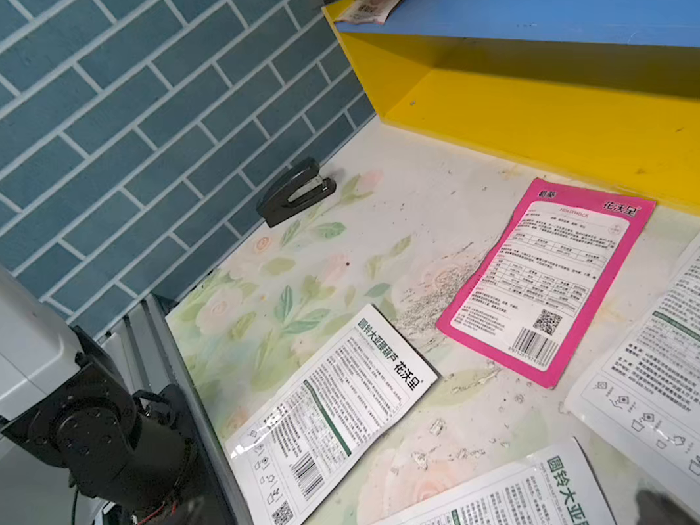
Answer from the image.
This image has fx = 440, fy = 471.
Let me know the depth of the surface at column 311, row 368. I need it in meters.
The surface at column 311, row 368 sits about 0.423 meters away.
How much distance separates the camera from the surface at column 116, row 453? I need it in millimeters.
Roughly 353 millimeters.
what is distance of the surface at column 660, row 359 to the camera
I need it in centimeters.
26.2 centimeters or so.
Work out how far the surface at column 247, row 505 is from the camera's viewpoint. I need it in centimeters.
The surface at column 247, row 505 sits about 37.3 centimeters away.
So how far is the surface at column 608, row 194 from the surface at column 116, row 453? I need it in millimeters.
435 millimeters or so.
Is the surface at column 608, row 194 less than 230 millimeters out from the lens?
no
